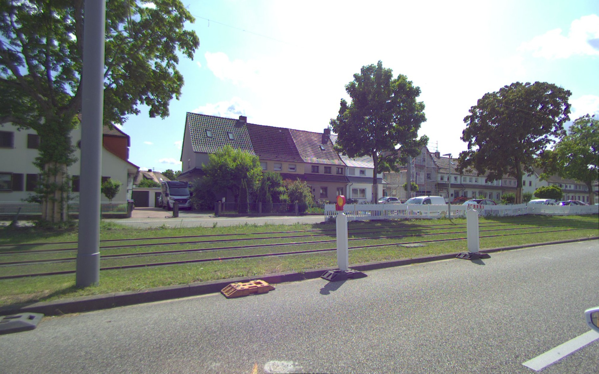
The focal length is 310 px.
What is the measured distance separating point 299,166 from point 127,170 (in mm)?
18337

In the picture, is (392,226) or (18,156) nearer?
(392,226)

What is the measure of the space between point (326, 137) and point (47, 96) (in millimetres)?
34750

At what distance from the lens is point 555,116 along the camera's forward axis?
90.8ft

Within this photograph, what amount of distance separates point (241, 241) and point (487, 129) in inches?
1061

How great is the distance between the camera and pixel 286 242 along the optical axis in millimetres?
9592

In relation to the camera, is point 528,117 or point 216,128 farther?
point 216,128

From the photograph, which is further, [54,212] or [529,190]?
[529,190]

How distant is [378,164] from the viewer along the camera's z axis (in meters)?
22.2

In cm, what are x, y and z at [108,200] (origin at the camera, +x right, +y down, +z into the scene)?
(-1447, 84, 2296)

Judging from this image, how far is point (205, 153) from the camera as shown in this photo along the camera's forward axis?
105 ft

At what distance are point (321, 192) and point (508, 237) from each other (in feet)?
95.0

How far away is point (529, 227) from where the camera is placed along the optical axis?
50.3 feet

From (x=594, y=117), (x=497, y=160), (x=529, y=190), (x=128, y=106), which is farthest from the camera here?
(x=529, y=190)

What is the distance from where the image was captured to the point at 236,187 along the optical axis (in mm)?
28970

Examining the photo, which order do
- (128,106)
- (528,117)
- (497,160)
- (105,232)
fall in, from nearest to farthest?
(105,232)
(128,106)
(528,117)
(497,160)

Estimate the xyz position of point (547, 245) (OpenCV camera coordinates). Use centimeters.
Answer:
(740, 164, 927)

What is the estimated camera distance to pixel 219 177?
2855cm

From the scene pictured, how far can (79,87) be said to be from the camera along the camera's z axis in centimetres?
458

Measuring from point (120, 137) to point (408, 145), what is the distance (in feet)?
76.9

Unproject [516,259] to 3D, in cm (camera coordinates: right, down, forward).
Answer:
(503, 159, 720)

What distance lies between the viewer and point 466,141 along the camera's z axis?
98.8ft

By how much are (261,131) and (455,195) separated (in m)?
27.7
